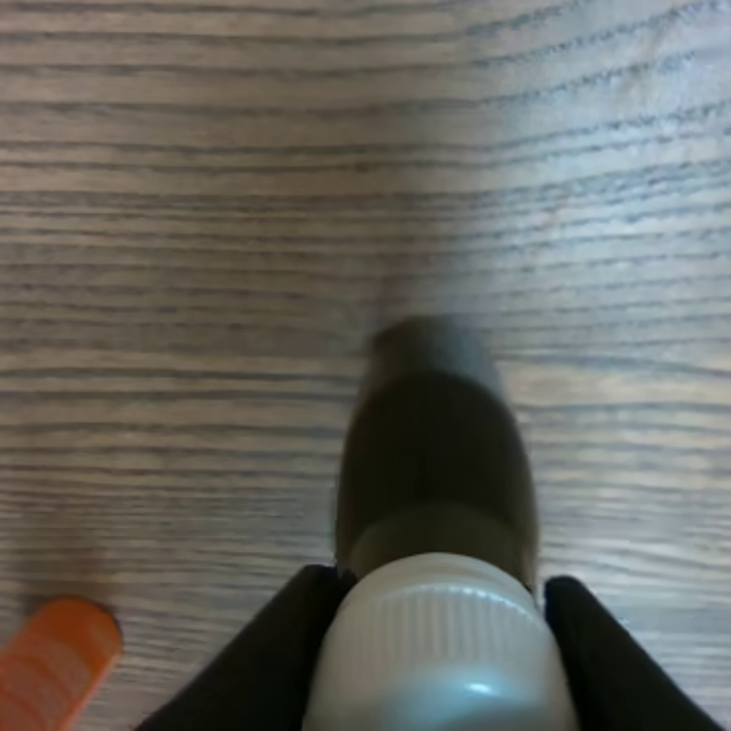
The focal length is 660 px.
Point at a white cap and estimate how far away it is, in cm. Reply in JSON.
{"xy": [441, 658], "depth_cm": 6.8}
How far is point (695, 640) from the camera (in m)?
0.185
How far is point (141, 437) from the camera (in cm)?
17.6
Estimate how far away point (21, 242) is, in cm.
16.4
